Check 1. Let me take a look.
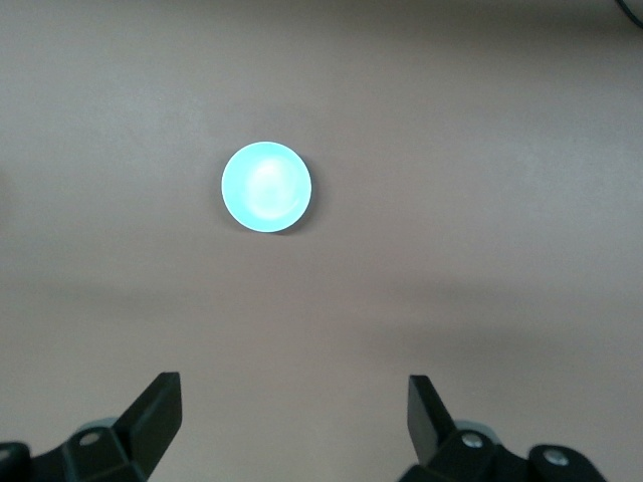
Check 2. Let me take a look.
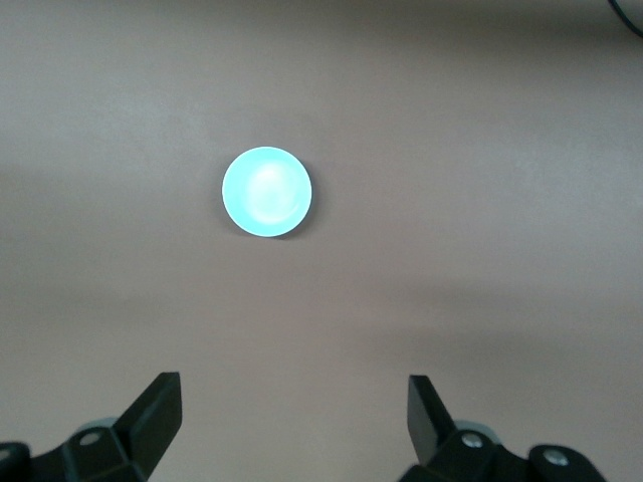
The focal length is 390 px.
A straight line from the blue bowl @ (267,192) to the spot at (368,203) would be 147 mm long.
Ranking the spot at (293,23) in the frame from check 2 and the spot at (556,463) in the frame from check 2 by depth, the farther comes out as the spot at (293,23) in the frame from check 2.
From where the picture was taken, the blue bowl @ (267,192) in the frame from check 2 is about 560 mm away.
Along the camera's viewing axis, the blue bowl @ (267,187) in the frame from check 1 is 558 mm out.
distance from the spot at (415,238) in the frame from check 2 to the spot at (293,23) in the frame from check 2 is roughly 350 mm
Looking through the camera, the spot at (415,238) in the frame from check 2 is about 577 mm away.
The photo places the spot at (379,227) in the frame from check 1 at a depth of 573 mm.
